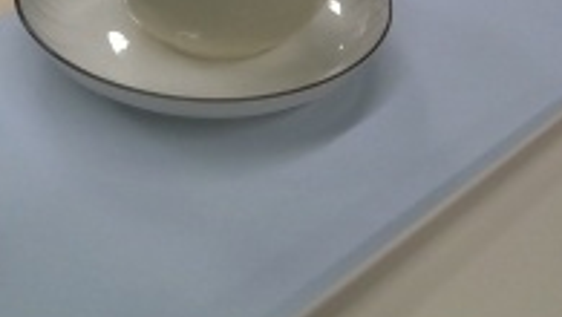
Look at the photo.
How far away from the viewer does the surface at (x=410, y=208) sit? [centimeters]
25.3 cm
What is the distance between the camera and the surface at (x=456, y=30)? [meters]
0.347 m
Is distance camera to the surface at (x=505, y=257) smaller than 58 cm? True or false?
True
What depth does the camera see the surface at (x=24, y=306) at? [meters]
0.202 m
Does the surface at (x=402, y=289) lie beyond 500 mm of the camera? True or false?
False
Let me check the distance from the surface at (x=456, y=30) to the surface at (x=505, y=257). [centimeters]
15.3 cm
